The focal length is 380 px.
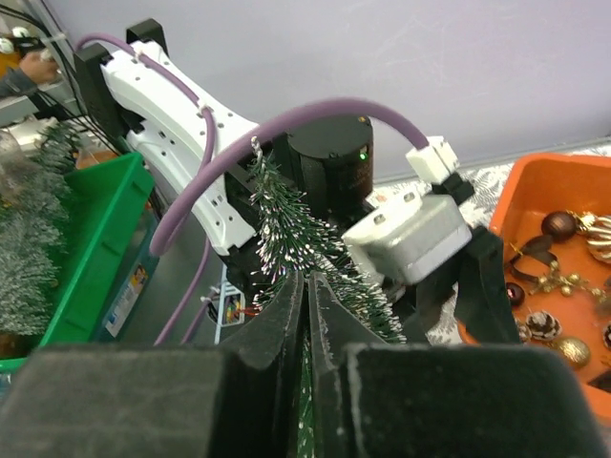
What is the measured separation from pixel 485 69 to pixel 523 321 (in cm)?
46.1

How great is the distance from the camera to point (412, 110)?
0.737 m

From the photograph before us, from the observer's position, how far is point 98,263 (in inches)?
21.28

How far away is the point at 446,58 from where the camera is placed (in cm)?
66.7

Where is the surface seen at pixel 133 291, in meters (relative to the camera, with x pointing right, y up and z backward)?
(-0.297, -0.099, -0.628)

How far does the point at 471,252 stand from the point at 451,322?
360mm

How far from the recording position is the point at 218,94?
0.693 metres

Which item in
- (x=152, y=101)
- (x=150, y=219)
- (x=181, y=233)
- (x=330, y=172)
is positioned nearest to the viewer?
(x=330, y=172)

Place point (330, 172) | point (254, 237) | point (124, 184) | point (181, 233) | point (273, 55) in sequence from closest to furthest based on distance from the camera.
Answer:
point (330, 172)
point (254, 237)
point (124, 184)
point (273, 55)
point (181, 233)

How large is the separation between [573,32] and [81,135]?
90.8cm

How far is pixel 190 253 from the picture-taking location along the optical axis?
2.415ft

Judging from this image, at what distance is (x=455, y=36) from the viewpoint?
2.104ft

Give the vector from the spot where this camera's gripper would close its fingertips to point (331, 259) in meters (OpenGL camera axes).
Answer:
(0.011, 0.009, -0.006)

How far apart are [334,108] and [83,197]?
2.143 ft

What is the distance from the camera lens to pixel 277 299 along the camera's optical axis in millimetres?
109

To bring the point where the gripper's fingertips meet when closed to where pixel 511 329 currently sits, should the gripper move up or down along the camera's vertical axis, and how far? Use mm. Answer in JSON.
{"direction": "down", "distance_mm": 43}

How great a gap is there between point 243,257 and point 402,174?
1.441 ft

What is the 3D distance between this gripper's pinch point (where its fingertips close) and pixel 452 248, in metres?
0.077

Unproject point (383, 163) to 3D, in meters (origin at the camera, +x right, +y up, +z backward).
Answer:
(0.163, 0.153, -0.823)

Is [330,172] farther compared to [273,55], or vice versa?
[273,55]

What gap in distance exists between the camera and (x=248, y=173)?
32.4cm

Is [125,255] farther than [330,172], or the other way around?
[125,255]

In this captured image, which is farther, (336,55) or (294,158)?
(336,55)

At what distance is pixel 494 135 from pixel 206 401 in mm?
885

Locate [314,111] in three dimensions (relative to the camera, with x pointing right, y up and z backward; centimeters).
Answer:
(0.3, 7.8, -23.9)

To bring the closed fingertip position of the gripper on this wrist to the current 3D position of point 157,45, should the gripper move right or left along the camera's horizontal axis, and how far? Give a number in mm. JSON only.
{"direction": "left", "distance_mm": 156}

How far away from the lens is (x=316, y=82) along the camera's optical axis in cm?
68.6
